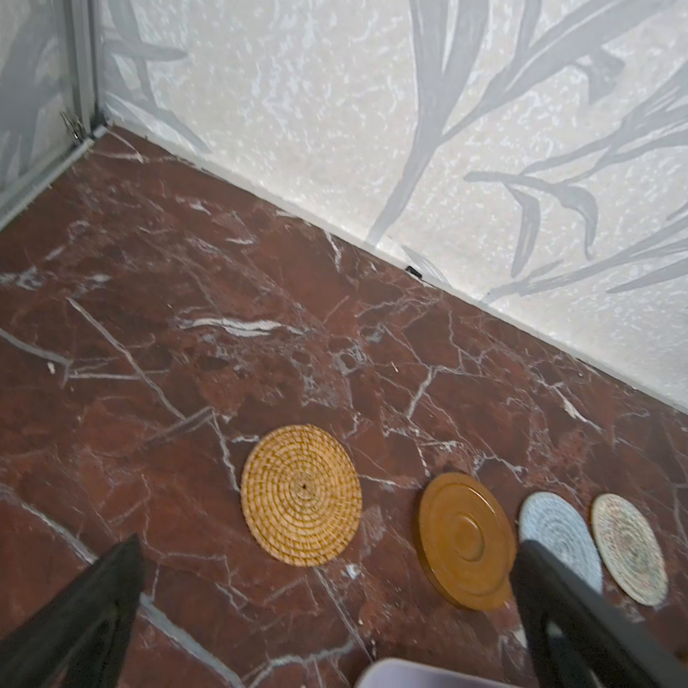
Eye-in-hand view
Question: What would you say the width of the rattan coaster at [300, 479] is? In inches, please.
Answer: 4.1

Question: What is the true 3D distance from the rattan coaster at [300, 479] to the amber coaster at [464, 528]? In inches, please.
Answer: 6.6

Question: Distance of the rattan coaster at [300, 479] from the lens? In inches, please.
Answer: 12.9

